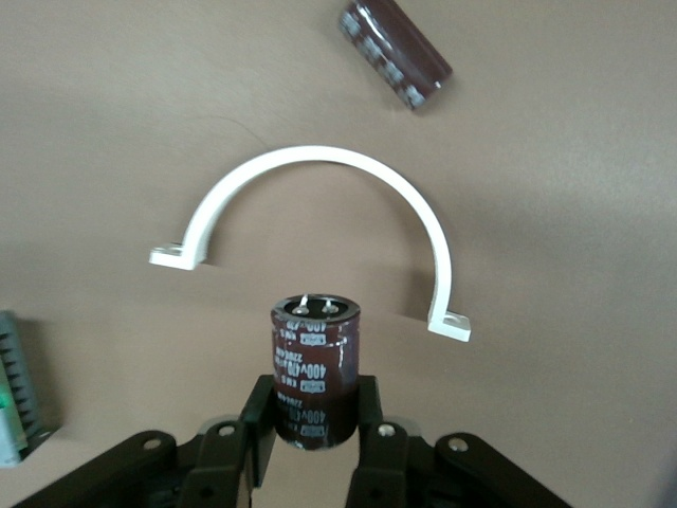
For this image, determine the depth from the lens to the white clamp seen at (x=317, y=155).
22.6 centimeters
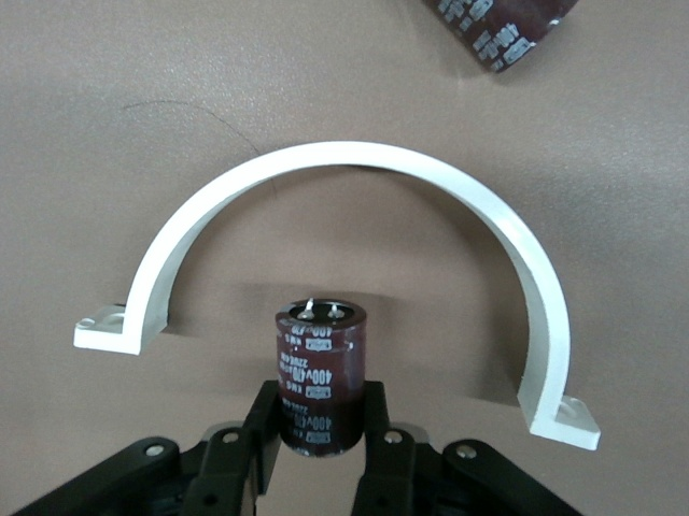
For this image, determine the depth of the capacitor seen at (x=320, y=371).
12.7 centimeters
